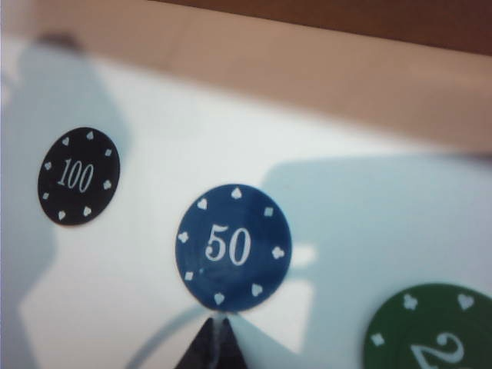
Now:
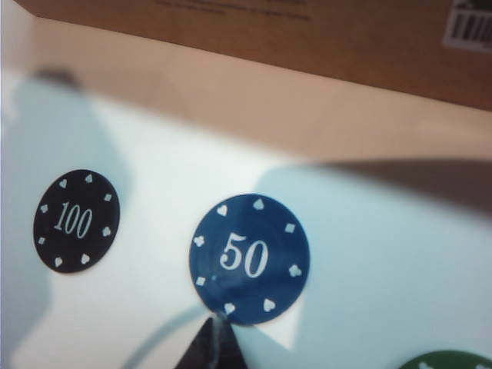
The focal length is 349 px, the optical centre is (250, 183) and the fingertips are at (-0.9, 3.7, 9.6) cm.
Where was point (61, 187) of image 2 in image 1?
[64, 144]
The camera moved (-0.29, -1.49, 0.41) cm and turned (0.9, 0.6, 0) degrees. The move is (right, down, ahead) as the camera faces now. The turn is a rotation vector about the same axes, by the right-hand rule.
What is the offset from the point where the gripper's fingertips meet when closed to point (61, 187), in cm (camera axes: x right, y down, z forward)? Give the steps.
Same point in image 1: (64, 144)
Lens distortion: small
Corrected for the turn = (64, 144) rotated by (-0.9, -0.6, 0) degrees = (60, 149)
Shift in y = 149 - 187 = -38 px
Pixels from centre = 149 - 183 = -34 px
Depth = (focal length * move down - pixels from centre * move ahead) / shift = (349 * (-1.49) - (-34) * 0.41) / (-38) = (-520.01 - (-13.94)) / (-38) = -506.07 / (-38) = 13.3 cm
Right of the camera = (x - centre x) * depth / focal length = (61 - 250) * 13.3 / 349 = -7.2 cm
Down from the camera = (y - centre y) * depth / focal length = (187 - 183) * 13.3 / 349 = 0.2 cm
From the fingertips = (right, down, depth) - fingertips = (-7.2, 0.2, 13.3) - (-0.9, 3.7, 9.6) = (-6.3, -3.5, 3.7) cm
Is that point where the fingertips would close? no
